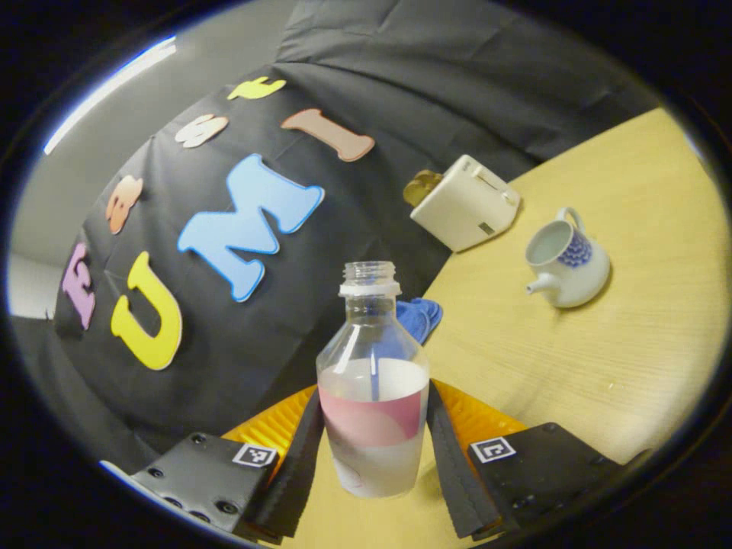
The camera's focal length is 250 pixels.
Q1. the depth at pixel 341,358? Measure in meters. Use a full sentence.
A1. The estimated depth of pixel 341,358 from the camera is 0.112m.

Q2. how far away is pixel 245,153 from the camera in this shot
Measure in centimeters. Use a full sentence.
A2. From where the picture was taken, pixel 245,153 is about 60.0cm away.

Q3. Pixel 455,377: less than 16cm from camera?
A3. no

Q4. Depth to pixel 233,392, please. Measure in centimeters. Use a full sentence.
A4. The estimated depth of pixel 233,392 from the camera is 51.8cm.

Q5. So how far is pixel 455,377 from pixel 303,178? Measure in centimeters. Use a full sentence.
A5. Measured in 3D, the distance from pixel 455,377 to pixel 303,178 is 62.9cm.

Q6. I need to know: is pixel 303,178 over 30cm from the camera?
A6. yes

